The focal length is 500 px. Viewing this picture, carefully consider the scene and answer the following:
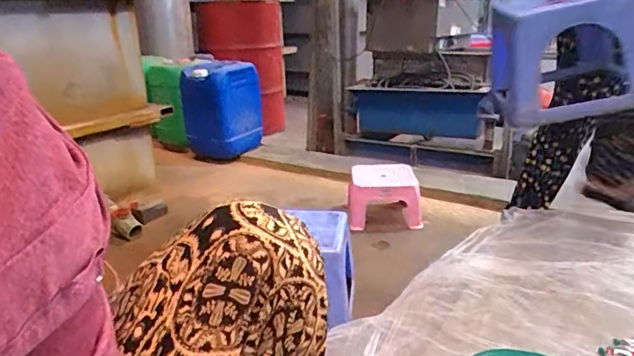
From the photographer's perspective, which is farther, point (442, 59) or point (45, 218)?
point (442, 59)

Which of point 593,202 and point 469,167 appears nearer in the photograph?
point 593,202

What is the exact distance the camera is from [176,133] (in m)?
2.45

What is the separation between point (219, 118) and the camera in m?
2.31

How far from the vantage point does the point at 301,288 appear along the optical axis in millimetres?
315

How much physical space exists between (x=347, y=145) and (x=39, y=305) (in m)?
2.53

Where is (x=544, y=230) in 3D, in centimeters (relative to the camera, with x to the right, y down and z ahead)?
(57.4, 13.2, 125.9)

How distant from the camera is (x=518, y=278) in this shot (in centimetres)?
100.0

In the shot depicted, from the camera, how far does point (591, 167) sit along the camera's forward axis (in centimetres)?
150.5

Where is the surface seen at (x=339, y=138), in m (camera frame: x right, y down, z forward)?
(0.117, -0.207, 2.642)

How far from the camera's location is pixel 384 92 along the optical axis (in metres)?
2.52

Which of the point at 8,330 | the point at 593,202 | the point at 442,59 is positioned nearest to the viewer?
the point at 8,330

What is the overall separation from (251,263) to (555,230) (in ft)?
3.78

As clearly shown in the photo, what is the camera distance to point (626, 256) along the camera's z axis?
116.9 cm

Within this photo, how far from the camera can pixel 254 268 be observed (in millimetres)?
302

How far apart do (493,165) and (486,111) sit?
0.887 ft

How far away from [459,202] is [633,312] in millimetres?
991

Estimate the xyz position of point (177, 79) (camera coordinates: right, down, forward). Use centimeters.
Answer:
(-66.5, -47.4, 239.0)

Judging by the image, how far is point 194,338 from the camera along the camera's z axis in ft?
0.97

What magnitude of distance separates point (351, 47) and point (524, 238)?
1.57m

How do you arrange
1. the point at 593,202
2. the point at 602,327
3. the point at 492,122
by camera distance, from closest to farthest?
the point at 602,327 → the point at 593,202 → the point at 492,122

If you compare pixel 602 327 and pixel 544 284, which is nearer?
pixel 602 327

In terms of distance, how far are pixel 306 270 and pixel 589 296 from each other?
2.897 feet
